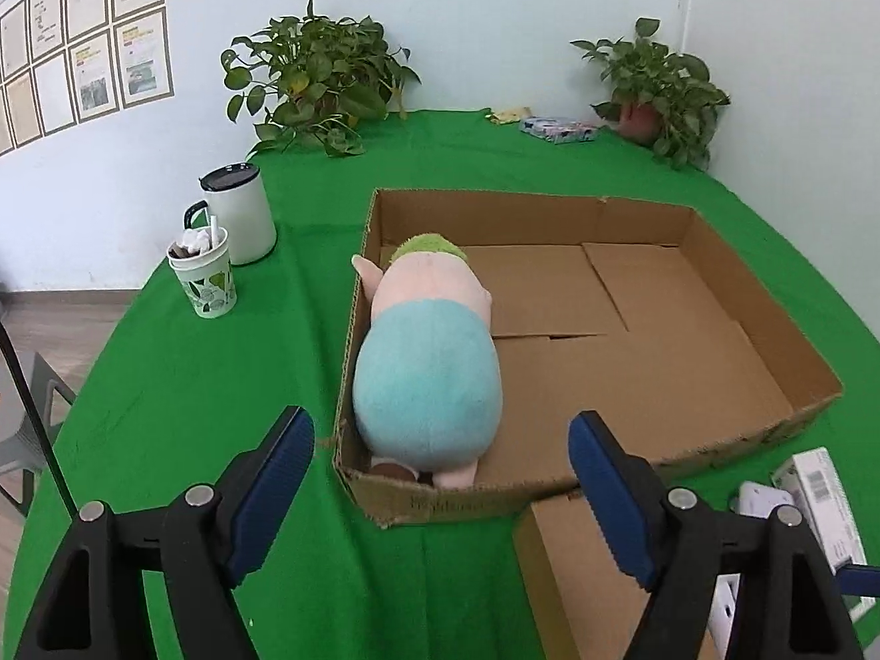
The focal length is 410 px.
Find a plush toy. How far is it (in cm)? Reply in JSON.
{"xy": [428, 394], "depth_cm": 21.6}
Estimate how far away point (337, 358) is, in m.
0.363
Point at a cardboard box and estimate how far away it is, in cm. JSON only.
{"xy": [623, 307], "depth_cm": 43.0}
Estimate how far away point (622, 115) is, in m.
1.052
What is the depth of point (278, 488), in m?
0.082
